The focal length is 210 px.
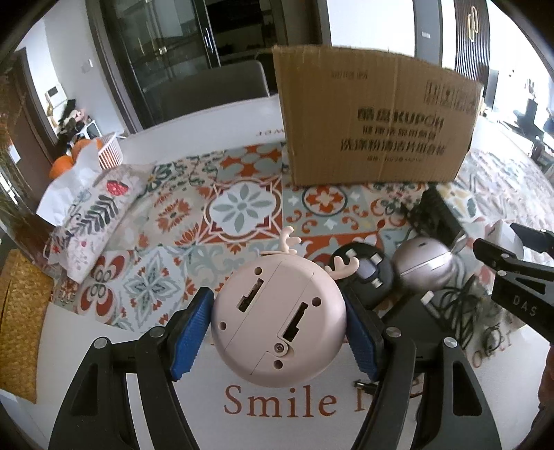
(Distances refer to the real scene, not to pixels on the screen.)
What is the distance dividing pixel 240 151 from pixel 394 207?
23.7 cm

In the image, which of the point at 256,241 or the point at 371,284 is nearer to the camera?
the point at 371,284

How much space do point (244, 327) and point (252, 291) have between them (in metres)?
0.018

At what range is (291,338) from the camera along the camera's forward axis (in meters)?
0.083

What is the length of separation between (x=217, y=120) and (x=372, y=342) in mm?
499

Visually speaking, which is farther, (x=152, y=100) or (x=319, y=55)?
(x=152, y=100)

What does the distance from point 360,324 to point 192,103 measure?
713 millimetres

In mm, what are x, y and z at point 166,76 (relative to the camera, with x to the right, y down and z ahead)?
(-777, -1143, 1065)

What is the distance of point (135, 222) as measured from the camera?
0.822ft

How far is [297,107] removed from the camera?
0.156 m

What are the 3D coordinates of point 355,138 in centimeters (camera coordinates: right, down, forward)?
(7.5, -9.0, 17.5)

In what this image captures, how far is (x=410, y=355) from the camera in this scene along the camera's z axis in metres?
0.054

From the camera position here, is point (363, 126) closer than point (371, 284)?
No

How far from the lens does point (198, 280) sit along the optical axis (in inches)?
7.25

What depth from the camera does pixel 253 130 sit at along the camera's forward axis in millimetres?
357

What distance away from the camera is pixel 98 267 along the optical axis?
8.36 inches

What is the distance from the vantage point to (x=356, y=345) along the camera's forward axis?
0.260 ft
